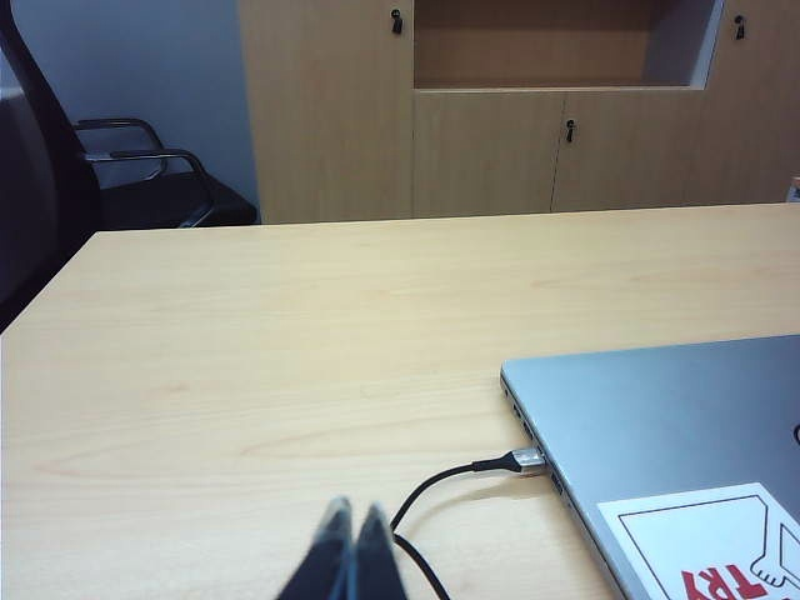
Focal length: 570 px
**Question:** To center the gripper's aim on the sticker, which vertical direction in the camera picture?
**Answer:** down

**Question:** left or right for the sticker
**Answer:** right

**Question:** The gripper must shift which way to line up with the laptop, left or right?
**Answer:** right

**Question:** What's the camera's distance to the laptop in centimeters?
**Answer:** 32.2cm

